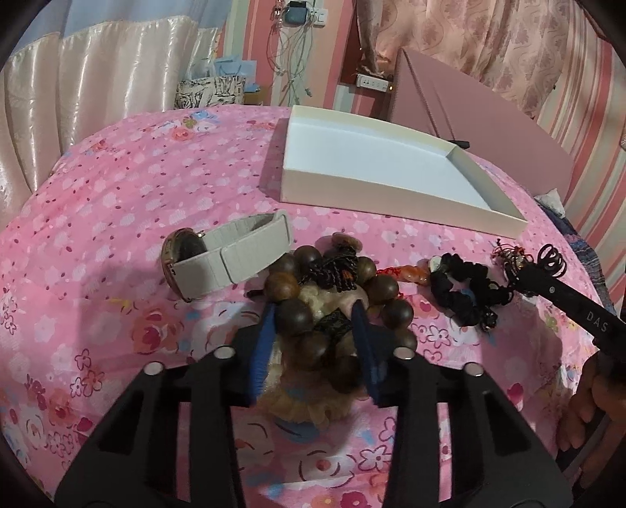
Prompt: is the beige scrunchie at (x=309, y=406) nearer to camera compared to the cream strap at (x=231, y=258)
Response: Yes

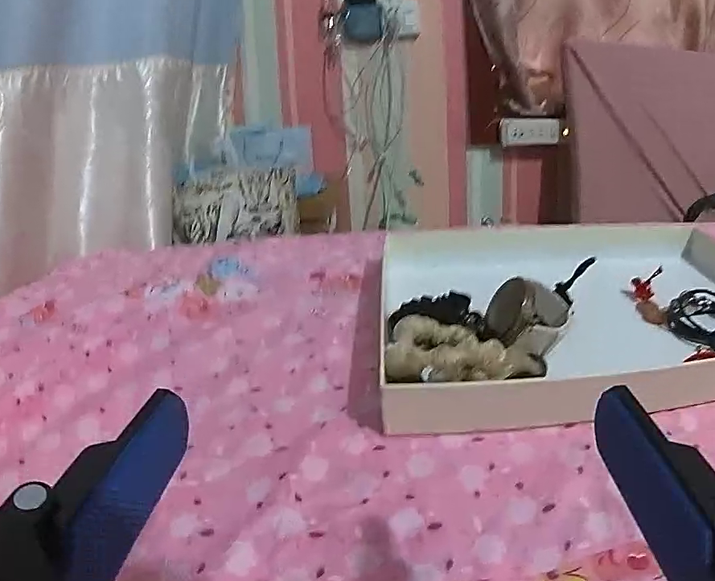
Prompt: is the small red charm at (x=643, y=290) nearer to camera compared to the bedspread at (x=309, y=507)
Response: No

